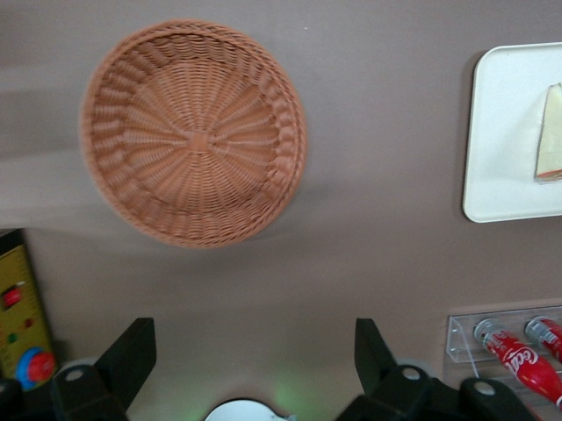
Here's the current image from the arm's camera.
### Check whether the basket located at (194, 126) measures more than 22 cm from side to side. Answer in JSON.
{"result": true}

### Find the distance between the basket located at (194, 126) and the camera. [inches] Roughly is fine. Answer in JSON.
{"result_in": 19}

